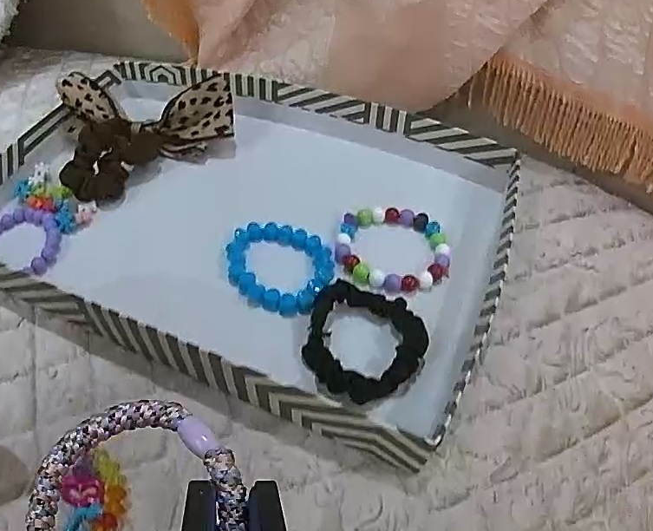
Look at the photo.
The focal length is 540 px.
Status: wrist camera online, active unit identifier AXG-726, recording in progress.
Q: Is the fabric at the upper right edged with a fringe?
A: Yes, the fabric at the upper right has a fringed edge.
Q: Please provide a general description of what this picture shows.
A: The picture shows a shallow tray with a striped rim holding hair accessories and beaded bracelets on a pale quilted surface, with a multicoloured braided loop held by dark gripper fingers in the foreground.
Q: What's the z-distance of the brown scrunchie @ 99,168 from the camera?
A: About 33.5 cm.
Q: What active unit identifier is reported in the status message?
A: The reported active unit identifier is AXG-726.
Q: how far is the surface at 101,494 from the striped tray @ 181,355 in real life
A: About 7.3 cm.
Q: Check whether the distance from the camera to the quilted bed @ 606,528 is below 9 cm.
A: No.
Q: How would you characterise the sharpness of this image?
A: The image is somewhat soft and lacks fine detail.
